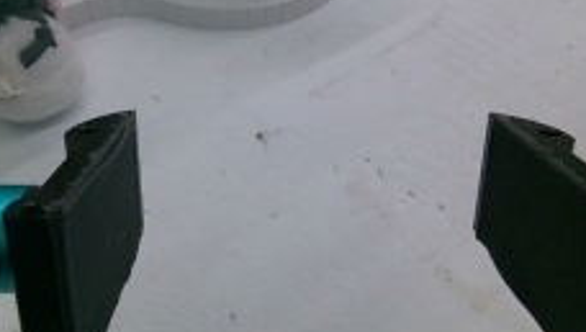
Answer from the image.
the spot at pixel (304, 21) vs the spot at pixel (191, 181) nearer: spot at pixel (191, 181)
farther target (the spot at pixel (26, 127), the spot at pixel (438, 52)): spot at pixel (438, 52)
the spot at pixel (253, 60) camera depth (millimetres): 297
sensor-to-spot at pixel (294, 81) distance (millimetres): 291
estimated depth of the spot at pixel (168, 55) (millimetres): 293
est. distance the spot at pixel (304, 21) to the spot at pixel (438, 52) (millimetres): 77
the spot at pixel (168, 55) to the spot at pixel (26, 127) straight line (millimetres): 81
